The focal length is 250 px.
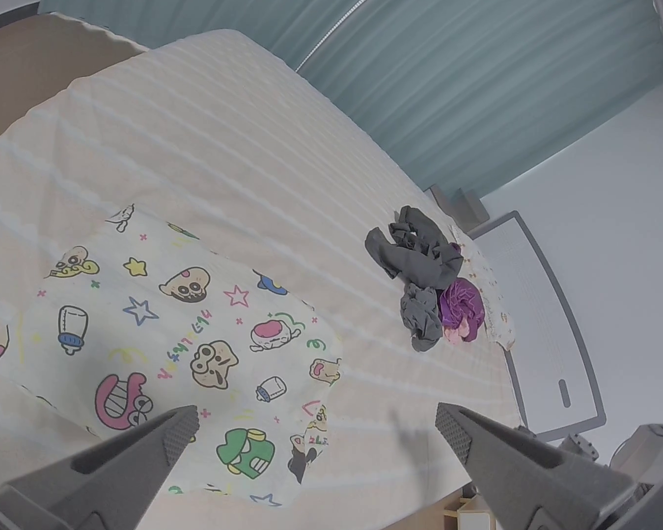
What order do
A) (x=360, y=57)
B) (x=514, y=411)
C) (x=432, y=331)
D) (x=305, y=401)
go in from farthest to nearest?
(x=360, y=57) → (x=514, y=411) → (x=432, y=331) → (x=305, y=401)

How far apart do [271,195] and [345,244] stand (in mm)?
182

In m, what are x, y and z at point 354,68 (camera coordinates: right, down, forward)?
(0.136, -1.065, 1.198)

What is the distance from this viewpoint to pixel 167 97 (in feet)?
1.212

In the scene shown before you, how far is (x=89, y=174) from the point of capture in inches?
8.63

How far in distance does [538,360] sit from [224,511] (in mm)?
1629

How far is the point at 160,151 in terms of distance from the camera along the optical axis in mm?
309

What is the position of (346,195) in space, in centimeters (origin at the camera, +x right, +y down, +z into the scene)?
(4.0, -18.4, 66.4)

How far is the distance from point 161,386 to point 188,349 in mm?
41

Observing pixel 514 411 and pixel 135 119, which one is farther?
pixel 514 411

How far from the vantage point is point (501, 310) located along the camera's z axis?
1.161 meters

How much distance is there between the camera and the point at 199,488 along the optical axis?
0.490ft

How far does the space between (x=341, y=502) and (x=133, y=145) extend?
0.547 metres

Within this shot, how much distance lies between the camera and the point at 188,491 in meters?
0.145

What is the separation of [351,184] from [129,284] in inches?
25.25

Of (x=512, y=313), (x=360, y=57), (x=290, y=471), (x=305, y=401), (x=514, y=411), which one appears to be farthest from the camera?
(x=512, y=313)

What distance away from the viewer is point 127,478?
39mm

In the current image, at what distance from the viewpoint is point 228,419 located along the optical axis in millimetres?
189

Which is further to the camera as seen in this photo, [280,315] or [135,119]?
[135,119]

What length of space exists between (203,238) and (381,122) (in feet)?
4.932

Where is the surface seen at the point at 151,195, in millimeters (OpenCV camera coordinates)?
(-223, -91, 272)

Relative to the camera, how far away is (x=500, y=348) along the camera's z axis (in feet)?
4.021

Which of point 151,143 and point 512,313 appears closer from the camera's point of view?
point 151,143
